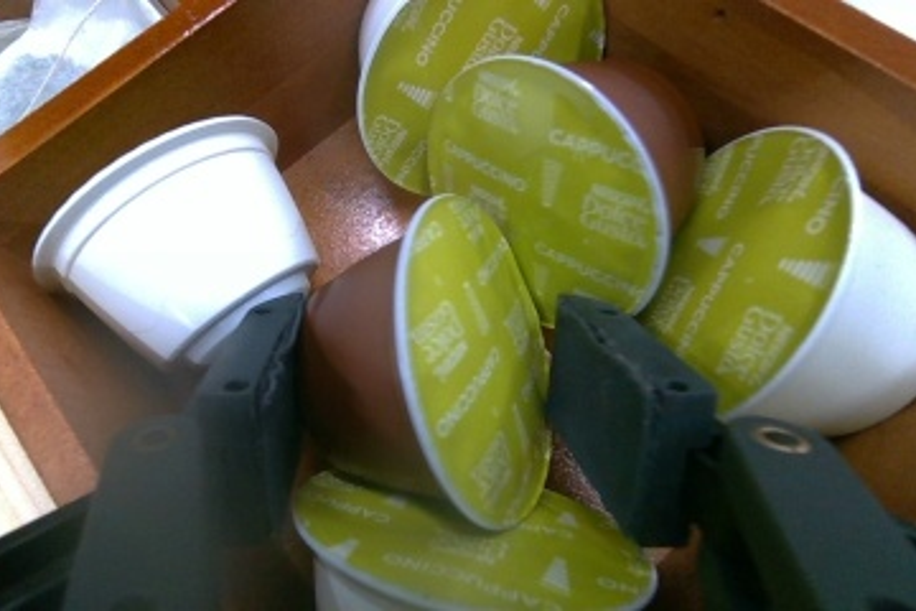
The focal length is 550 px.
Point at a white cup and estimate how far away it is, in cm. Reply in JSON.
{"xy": [171, 235], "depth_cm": 9.2}
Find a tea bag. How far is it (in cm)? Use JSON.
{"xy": [34, 49], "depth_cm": 12.3}
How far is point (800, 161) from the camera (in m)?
0.087
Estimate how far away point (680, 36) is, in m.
0.100
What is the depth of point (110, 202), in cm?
9.0
